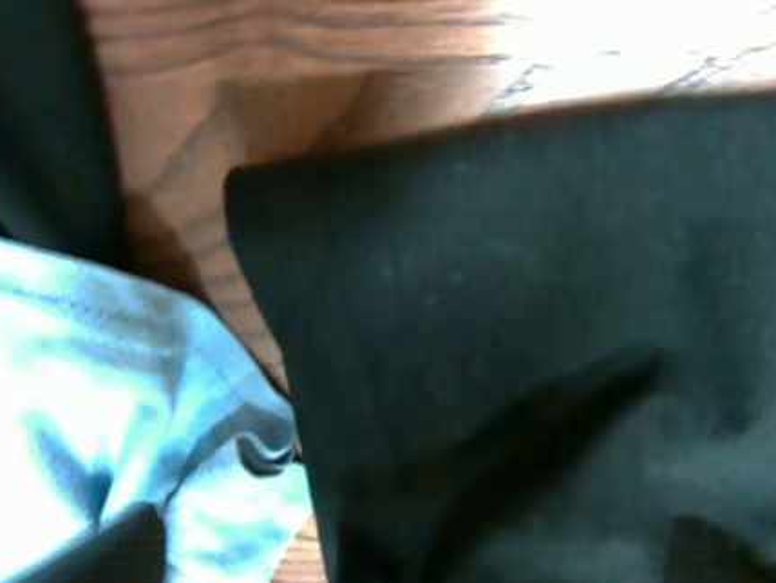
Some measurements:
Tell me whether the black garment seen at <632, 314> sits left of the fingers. nope
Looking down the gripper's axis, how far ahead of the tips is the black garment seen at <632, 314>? 52 mm ahead.
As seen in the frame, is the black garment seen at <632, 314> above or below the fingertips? In the frame, the black garment seen at <632, 314> is above the fingertips.
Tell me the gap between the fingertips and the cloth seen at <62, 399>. Approximately 87 mm.
